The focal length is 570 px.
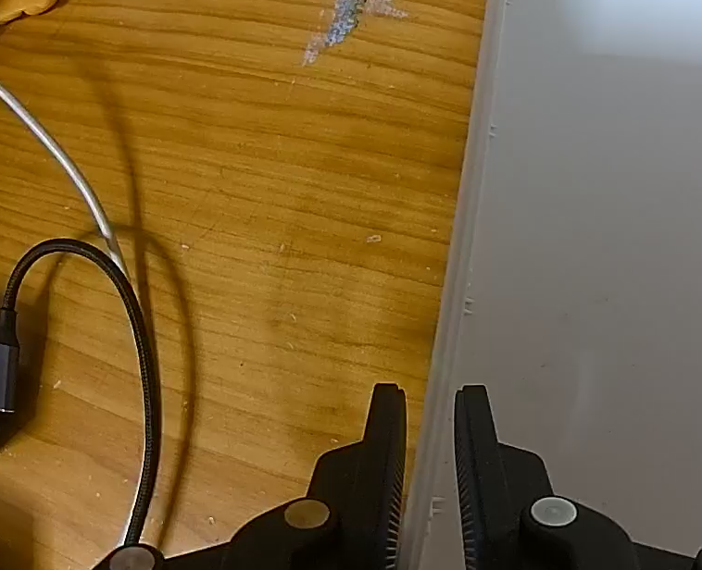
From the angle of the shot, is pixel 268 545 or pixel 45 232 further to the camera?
pixel 45 232

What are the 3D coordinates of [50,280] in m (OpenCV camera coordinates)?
(-0.110, 0.000, 0.187)

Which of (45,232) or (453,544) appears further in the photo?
(45,232)

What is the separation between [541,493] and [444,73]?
0.158 meters

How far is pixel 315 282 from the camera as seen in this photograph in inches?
7.11

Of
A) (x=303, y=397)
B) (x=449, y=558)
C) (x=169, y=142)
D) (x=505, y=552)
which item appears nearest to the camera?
(x=505, y=552)

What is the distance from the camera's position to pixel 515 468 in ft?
0.281

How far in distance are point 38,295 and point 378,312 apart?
0.124 meters

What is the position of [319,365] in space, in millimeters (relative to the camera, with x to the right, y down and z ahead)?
(-10, 25, 175)

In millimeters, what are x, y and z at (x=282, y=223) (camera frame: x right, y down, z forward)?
(-23, -20, 185)

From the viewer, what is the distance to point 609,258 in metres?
0.167

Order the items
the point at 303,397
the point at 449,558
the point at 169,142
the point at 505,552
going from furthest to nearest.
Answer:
the point at 169,142, the point at 303,397, the point at 449,558, the point at 505,552

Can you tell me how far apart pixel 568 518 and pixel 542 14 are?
0.184 meters

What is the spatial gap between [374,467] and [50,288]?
153mm

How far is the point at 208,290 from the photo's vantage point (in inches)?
7.18

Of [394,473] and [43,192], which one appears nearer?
[394,473]

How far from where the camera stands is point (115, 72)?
0.203 metres

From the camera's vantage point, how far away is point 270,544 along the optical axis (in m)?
0.072

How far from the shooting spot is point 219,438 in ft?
0.566

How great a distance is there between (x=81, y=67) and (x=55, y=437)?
0.145 m

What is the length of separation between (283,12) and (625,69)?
0.134m

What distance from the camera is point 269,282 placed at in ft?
0.595

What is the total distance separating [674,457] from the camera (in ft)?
0.494
